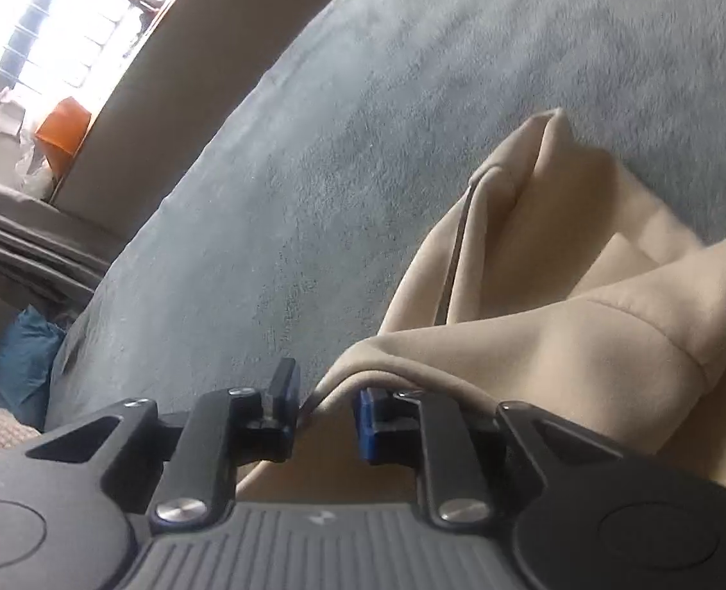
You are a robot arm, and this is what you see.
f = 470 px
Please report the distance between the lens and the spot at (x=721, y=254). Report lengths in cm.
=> 11.1 centimetres.
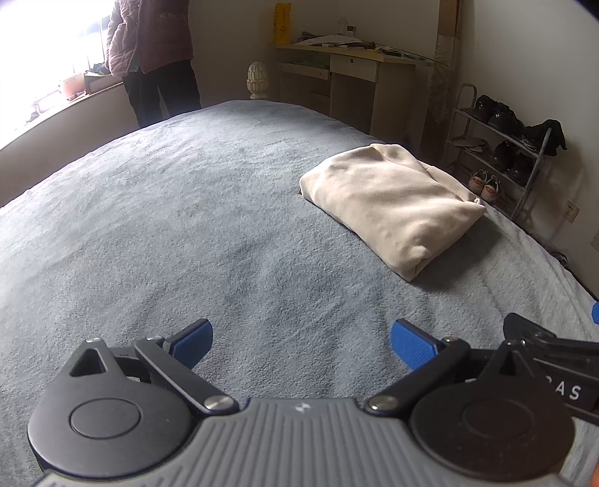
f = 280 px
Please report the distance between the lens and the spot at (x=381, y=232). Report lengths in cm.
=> 33.6 centimetres.
